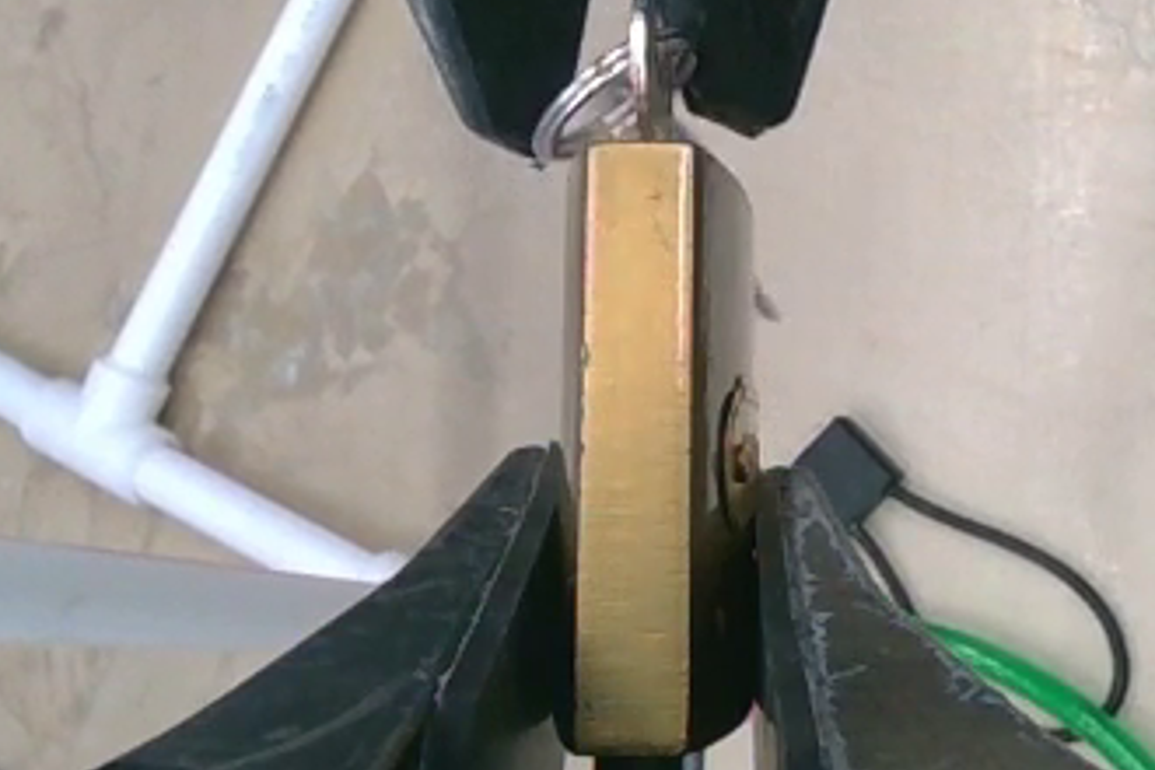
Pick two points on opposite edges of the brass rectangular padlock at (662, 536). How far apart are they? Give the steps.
True size ≈ 4.4 cm
Endpoints: (659, 755), (668, 142)
Size in pixels = √((668 - 659)² + (755 - 142)²) = 613 px
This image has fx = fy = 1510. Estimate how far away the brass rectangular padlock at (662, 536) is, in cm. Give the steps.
Depth = focal length × true size / size in pixels = 1510 × 4.4 / 613 = 10.8 cm
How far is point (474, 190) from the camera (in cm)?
64.0
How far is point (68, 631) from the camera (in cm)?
38.1
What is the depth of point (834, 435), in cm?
54.5
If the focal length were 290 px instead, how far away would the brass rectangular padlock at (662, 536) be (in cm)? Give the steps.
Depth = focal length × true size / size in pixels = 290 × 4.4 / 613 = 2.1 cm
